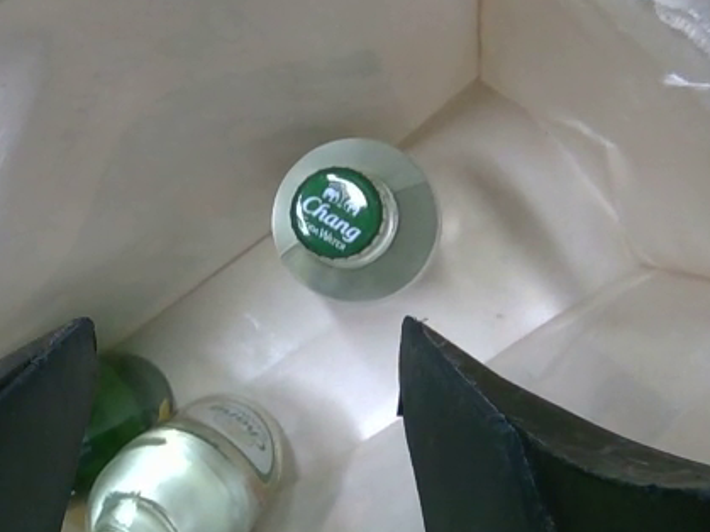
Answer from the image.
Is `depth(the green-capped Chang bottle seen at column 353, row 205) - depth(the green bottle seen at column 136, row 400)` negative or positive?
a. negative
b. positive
a.
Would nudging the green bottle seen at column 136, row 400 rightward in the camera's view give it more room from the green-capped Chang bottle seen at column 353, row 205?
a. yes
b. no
b.
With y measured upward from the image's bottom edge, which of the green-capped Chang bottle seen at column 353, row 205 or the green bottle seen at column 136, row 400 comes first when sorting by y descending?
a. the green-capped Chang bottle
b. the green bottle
a.
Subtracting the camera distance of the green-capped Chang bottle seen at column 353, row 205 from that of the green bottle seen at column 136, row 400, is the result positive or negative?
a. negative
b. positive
b.
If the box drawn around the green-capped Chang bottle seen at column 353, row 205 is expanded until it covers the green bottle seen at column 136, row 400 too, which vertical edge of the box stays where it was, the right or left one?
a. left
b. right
b.
